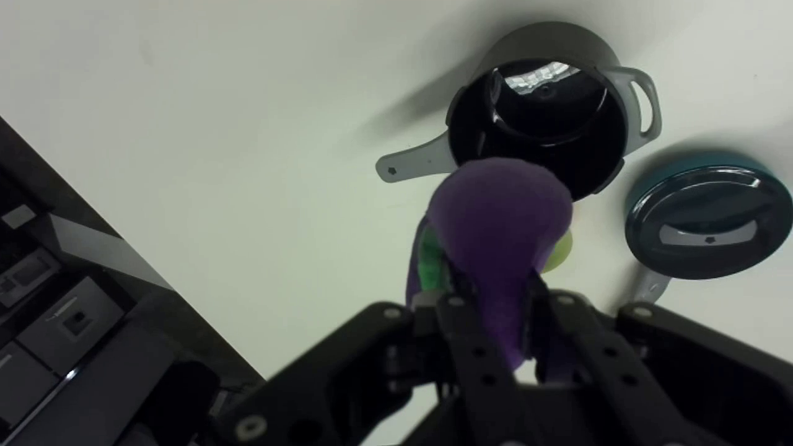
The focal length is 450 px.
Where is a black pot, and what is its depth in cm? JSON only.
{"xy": [543, 110], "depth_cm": 35.1}
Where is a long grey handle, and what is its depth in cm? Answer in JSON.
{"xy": [425, 160], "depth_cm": 34.6}
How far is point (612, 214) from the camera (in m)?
0.407
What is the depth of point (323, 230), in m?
0.518
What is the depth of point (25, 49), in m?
0.475
